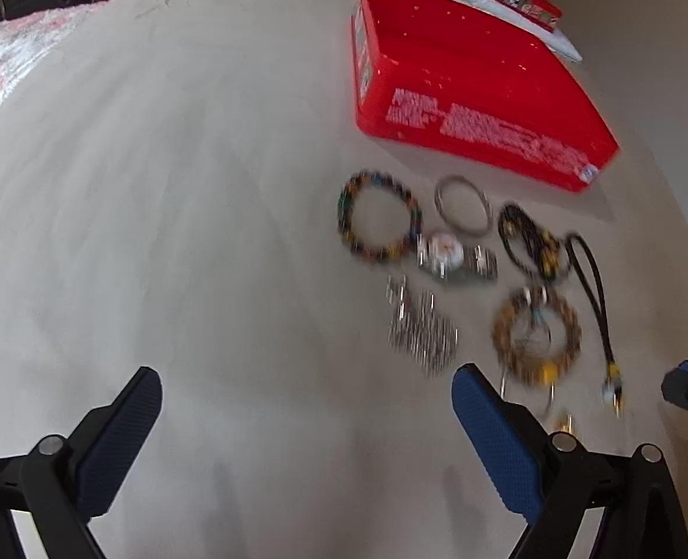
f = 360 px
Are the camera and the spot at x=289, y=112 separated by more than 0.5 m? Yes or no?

No

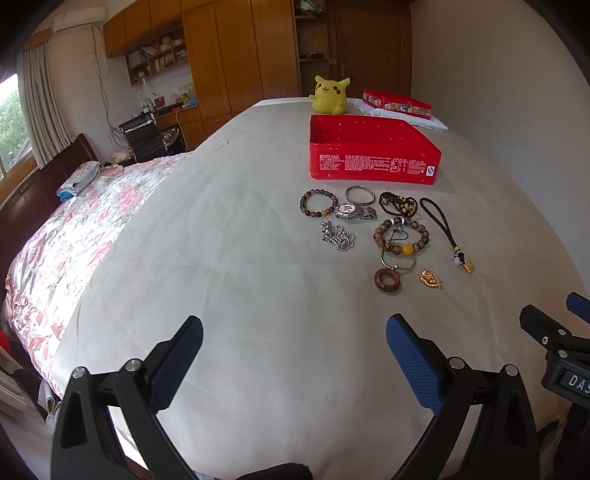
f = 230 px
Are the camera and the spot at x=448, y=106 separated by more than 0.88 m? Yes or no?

Yes

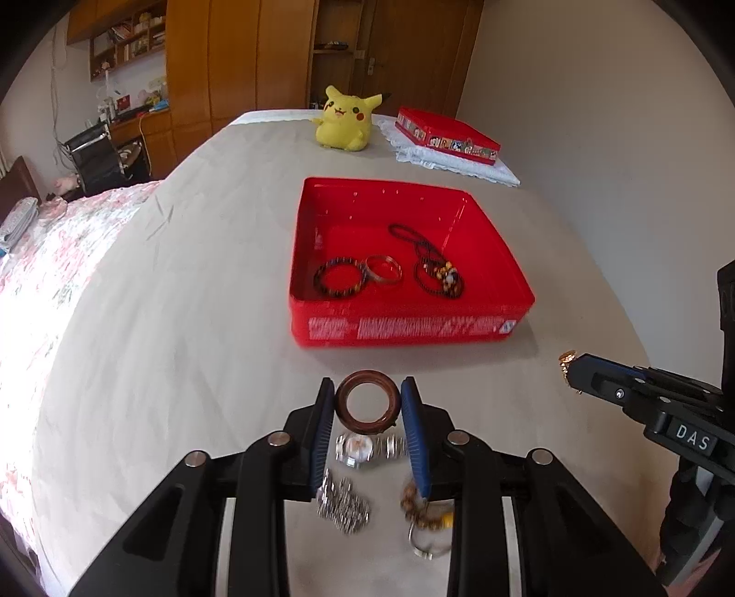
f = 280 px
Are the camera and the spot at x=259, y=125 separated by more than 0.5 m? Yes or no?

Yes

